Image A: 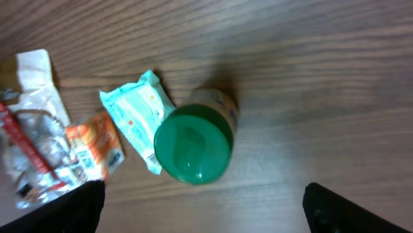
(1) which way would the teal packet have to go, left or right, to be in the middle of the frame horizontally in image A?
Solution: right
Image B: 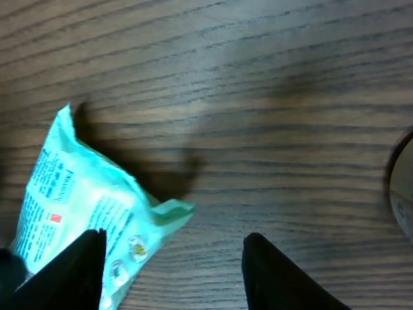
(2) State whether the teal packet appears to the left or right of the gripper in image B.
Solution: left
